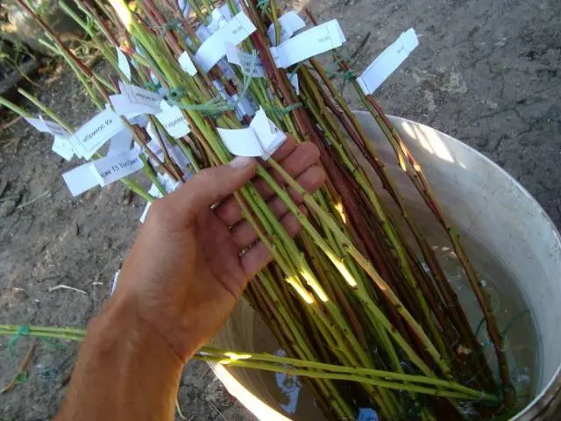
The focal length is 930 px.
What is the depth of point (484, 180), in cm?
75.7
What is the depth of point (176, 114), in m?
0.649
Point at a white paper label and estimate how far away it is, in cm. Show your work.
Location: (308, 44)
Opposite edges: (274, 59), (342, 30)
Apparent span = √((342 - 274)² + (59 - 30)²) = 74 px
Physical span ≈ 5.4 cm
Distance = focal length × physical span / apparent span = 930 × 5.4 / 74 = 67.9 cm
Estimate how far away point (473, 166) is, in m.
0.757
